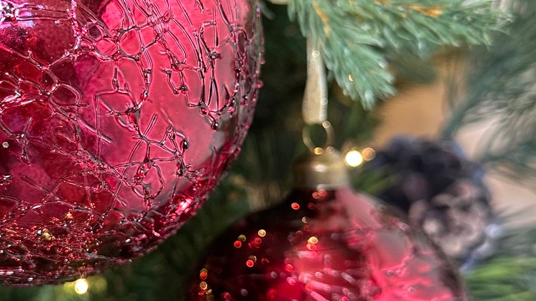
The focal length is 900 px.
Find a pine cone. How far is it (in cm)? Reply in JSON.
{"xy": [440, 195], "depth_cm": 33.6}
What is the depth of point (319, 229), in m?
0.258
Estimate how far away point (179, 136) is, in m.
0.199
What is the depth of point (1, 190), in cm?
19.3
